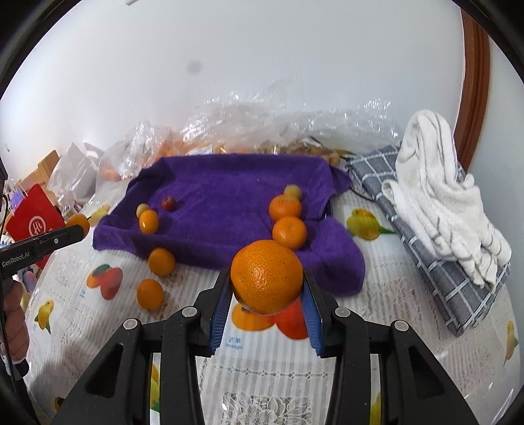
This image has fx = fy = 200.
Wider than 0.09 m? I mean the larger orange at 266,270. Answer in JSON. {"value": false}
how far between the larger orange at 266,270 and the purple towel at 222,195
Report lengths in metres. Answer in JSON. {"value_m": 0.237}
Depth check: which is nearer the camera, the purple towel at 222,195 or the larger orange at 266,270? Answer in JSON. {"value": "larger orange"}
